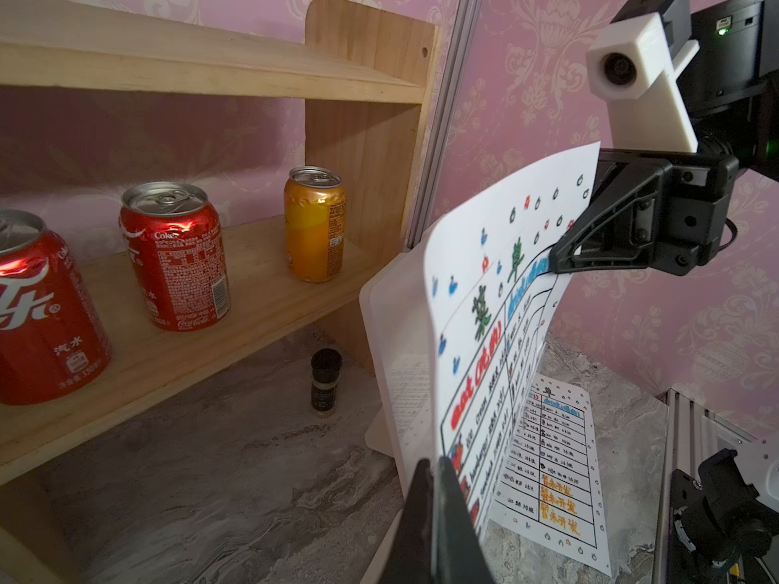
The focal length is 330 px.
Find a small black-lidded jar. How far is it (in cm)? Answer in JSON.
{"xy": [326, 359], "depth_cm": 45.7}
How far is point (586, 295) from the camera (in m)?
0.778
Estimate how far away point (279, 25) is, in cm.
44.0
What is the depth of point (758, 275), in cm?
59.3
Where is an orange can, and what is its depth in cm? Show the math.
Position in the image: (313, 189)
Opposite edges: (286, 224), (345, 224)
Size in pixels = 345 - 286 = 59 px
True size ≈ 6.1 cm
Distance = focal length × true size / size in pixels = 330 × 6.1 / 59 = 34.1 cm
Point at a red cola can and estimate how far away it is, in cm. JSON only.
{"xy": [171, 228], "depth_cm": 24.5}
